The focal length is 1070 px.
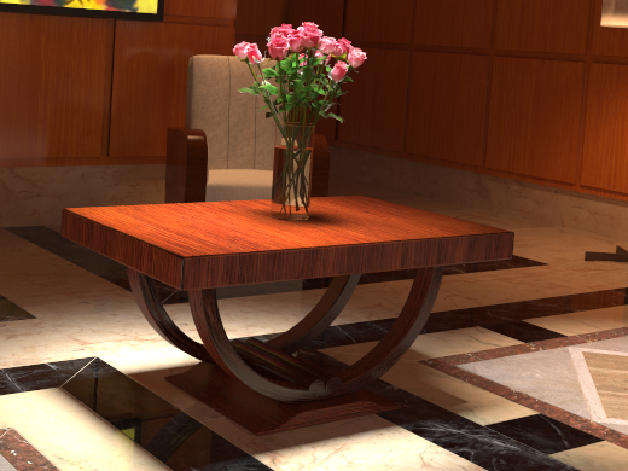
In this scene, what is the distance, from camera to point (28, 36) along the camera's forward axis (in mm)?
5408

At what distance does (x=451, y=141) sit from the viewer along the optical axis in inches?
297

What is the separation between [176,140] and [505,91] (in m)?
2.65

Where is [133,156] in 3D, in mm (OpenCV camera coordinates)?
(-1005, -439, 5911)

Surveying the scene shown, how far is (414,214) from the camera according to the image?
351 centimetres

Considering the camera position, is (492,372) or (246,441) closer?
(246,441)

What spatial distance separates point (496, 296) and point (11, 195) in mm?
2548

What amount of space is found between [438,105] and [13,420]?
16.9 feet

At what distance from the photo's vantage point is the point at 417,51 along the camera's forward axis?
25.4 feet

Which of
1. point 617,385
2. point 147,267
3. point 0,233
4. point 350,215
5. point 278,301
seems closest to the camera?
point 147,267

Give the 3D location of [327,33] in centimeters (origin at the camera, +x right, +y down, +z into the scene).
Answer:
(11, -164, 856)

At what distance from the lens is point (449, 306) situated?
15.1 ft

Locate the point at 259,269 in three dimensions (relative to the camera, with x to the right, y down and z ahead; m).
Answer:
(-0.14, 0.09, 2.75)

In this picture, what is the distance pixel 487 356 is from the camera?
389 centimetres

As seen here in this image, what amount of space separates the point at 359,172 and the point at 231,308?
169 inches

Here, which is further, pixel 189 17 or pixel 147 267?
pixel 189 17

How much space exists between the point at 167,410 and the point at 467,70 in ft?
15.7

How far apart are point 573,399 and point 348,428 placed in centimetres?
83

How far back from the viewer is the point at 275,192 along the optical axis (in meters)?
3.22

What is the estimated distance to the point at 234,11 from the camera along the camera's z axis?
617cm

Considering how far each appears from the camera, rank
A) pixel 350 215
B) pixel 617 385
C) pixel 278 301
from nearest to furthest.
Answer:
pixel 350 215 < pixel 617 385 < pixel 278 301

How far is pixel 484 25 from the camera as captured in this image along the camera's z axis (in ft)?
23.6

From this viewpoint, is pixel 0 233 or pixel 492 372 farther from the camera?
pixel 0 233
